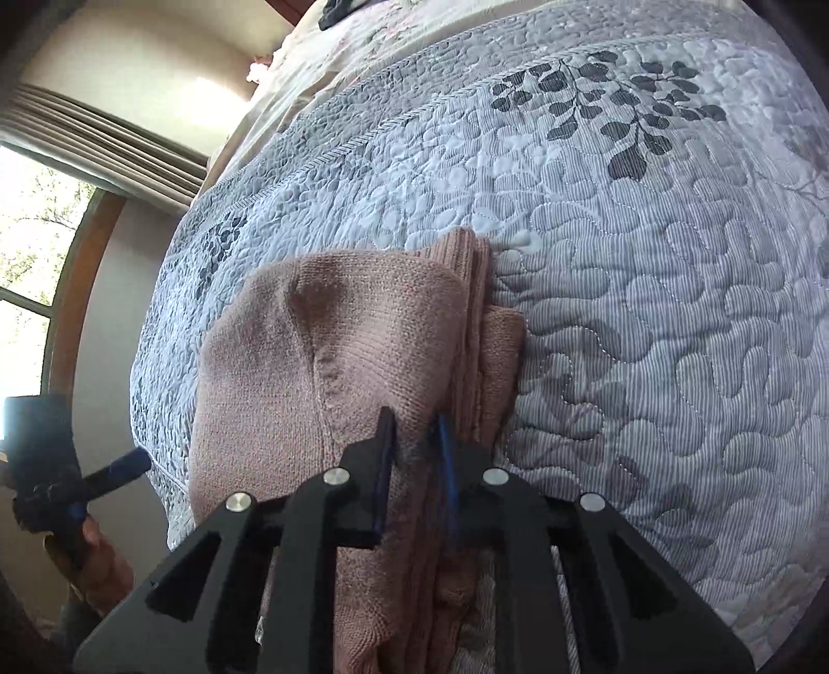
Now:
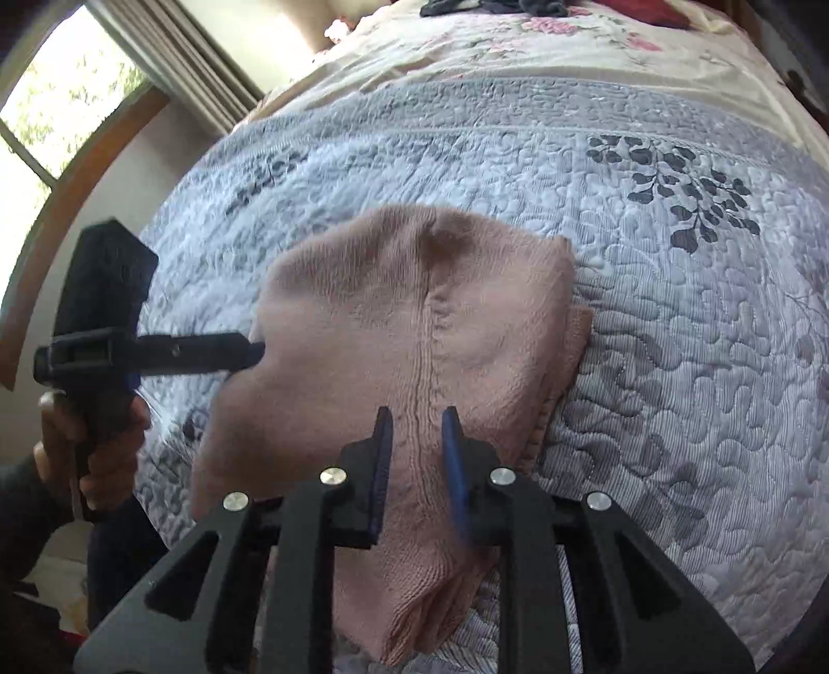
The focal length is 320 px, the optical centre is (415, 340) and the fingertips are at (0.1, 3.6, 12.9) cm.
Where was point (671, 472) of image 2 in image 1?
[654, 501]
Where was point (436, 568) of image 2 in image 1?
[371, 629]
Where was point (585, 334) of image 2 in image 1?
[514, 344]
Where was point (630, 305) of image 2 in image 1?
[567, 283]
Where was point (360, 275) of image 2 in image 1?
[255, 351]
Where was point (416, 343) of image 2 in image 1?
[314, 416]
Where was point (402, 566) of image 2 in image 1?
[345, 625]
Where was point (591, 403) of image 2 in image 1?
[535, 431]
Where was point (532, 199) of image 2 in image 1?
[439, 187]
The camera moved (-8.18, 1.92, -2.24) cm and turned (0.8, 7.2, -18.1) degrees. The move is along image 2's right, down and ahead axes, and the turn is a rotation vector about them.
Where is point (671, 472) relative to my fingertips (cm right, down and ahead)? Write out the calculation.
In image 1: (654, 501)
Lens distortion: too large to triangulate
Estimated depth ≈ 12.7 cm
Right of the camera ≈ 14.8 cm
Down from the camera ≈ 7.5 cm
Offset = (right, down, depth) - fingertips = (14.8, 7.5, 12.7) - (0.1, 3.6, 12.9) = (14.7, 3.9, -0.2) cm
Between the fingers? no
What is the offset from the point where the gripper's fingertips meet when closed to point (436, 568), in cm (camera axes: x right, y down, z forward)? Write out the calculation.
In image 1: (371, 629)
Lens distortion: too large to triangulate
Estimated depth ≈ 12.2 cm
Right of the camera ≈ 1.0 cm
Down from the camera ≈ 10.7 cm
Offset = (right, down, depth) - fingertips = (1.0, 10.7, 12.2) - (0.1, 3.6, 12.9) = (0.9, 7.1, -0.7) cm
Between the fingers? no
